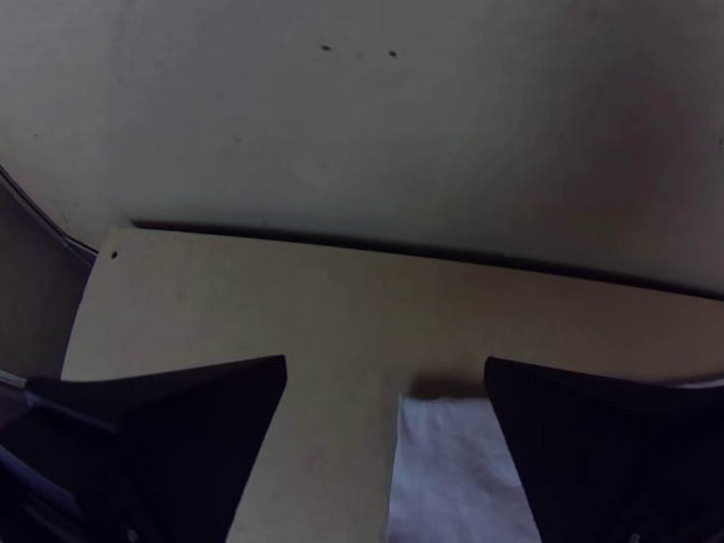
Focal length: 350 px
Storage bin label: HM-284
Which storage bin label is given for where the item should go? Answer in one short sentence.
The item should go in the bin labelled HM-284.

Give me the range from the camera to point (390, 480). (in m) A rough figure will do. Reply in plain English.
Relative to the camera, point (390, 480) sits at a depth of 0.17 m.

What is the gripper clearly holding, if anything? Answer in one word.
Nothing

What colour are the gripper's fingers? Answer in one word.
Black

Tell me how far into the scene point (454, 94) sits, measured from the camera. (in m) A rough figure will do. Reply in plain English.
Point (454, 94) sits 0.15 m from the camera.

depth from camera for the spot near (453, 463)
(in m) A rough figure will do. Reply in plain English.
The distance from the camera to the spot near (453, 463) is 0.18 m.

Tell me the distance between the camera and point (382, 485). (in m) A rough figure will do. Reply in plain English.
The distance from the camera to point (382, 485) is 0.17 m.

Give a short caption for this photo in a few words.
Gripper above a dim board with fabric

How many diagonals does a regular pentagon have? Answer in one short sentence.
A regular pentagon has five diagonals.

